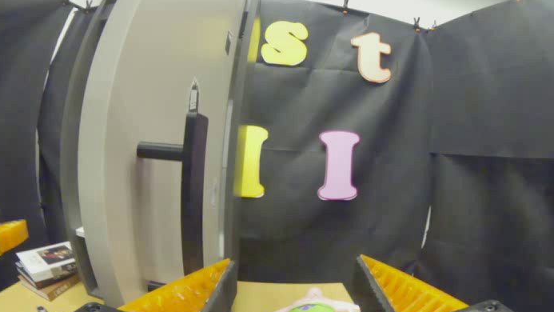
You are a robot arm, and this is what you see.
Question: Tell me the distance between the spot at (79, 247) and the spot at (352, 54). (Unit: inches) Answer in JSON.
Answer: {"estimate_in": 45.4}

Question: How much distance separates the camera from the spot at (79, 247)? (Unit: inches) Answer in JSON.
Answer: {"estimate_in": 14.4}

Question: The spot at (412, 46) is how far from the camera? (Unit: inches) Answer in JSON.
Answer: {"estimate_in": 37.0}

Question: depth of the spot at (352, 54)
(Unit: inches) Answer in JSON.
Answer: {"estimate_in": 37.9}

